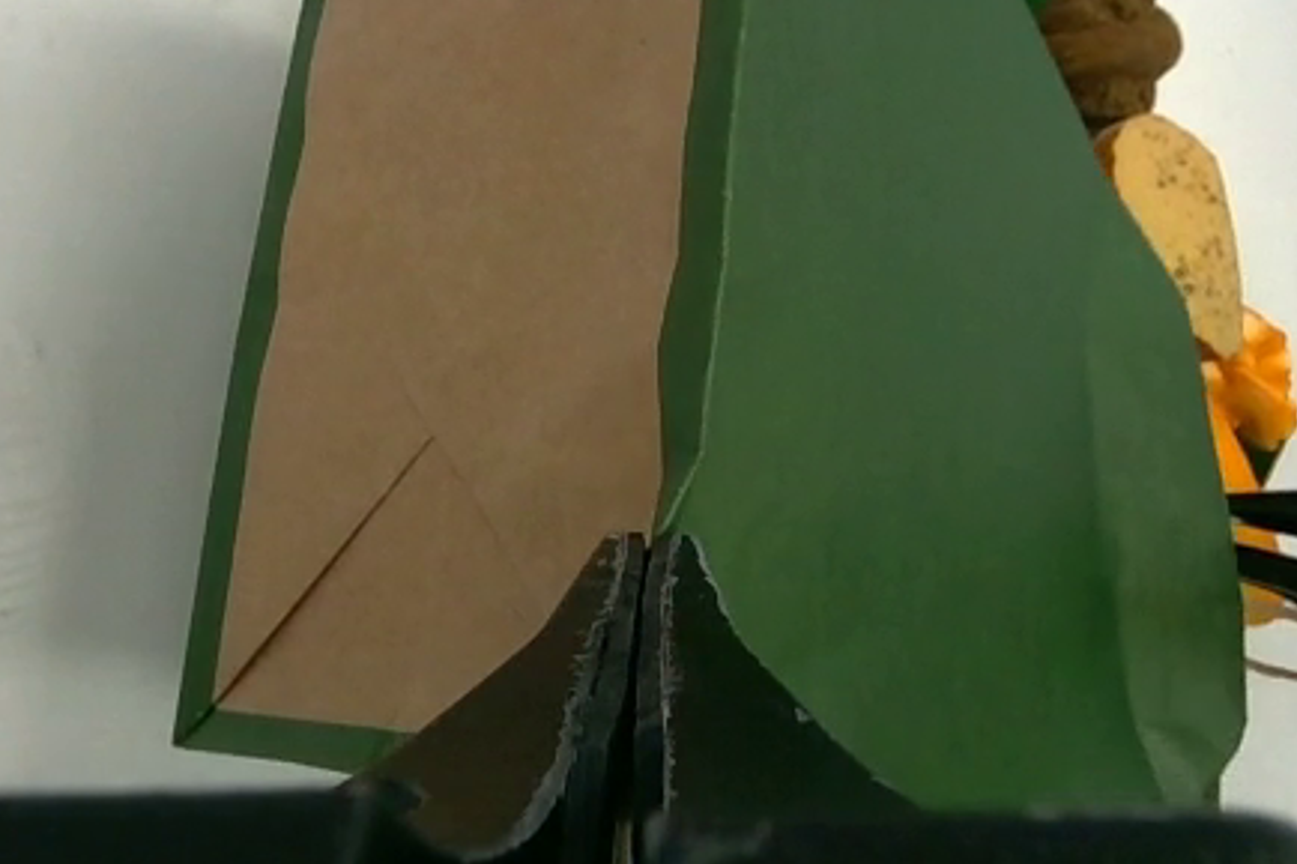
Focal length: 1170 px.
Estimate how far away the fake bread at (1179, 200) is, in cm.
51.7
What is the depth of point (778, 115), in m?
0.187
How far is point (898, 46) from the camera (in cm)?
22.3
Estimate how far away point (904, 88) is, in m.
0.224
